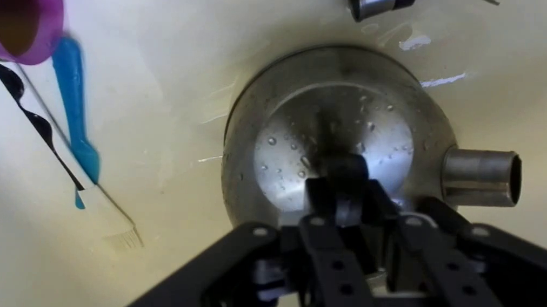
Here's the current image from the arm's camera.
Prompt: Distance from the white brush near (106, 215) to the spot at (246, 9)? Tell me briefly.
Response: 24.6 centimeters or so.

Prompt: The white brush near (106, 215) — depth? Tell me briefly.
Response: The camera is 39.8 centimeters from the white brush near (106, 215).

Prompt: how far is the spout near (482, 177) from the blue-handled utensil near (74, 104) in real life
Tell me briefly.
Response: Approximately 31.6 centimeters.

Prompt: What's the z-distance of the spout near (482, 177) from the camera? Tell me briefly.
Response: I'd estimate 21.4 centimeters.

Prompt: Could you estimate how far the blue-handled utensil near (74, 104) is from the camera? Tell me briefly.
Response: It's 34.1 centimeters away.

